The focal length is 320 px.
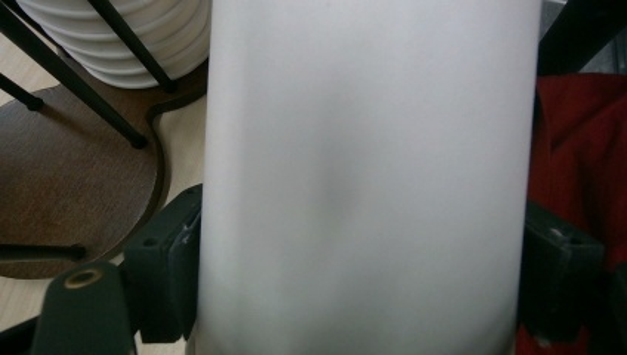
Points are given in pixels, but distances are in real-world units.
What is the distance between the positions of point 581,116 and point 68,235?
37.8 cm

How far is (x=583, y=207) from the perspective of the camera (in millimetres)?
225

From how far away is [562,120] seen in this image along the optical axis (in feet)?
0.893

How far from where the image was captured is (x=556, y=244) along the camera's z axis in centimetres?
6.2

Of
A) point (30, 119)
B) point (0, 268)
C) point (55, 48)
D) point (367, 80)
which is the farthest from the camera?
point (55, 48)

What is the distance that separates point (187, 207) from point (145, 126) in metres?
0.126

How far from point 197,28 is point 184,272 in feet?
0.505

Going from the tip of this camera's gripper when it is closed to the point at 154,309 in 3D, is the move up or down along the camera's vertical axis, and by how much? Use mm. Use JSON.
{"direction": "down", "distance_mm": 20}

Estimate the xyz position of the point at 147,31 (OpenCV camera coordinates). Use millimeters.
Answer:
(-80, -70, 152)

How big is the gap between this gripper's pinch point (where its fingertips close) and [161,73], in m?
0.129

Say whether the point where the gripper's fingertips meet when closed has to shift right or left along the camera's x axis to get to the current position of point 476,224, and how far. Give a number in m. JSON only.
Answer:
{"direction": "right", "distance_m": 0.020}

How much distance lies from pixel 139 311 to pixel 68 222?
0.134 meters

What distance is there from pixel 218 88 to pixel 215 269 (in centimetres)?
3.7

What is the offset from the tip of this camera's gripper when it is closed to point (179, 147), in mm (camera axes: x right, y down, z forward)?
(-90, -26, 79)

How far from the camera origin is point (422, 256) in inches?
2.18

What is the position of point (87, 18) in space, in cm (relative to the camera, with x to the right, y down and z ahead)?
(-9.7, -6.8, 13.6)

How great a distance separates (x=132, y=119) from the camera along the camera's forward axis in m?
0.183

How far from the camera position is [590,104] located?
28.0cm

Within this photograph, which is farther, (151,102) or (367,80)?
(151,102)

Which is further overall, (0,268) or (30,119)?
(30,119)

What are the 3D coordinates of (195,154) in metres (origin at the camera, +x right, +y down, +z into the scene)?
(-0.071, -0.014, 0.192)

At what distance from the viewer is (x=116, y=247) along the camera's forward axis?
6.49 inches

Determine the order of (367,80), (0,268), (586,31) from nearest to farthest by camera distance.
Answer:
1. (367,80)
2. (0,268)
3. (586,31)

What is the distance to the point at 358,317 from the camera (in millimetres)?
56

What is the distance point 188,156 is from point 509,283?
6.87 inches

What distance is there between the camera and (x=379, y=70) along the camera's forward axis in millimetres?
52

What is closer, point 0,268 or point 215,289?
point 215,289
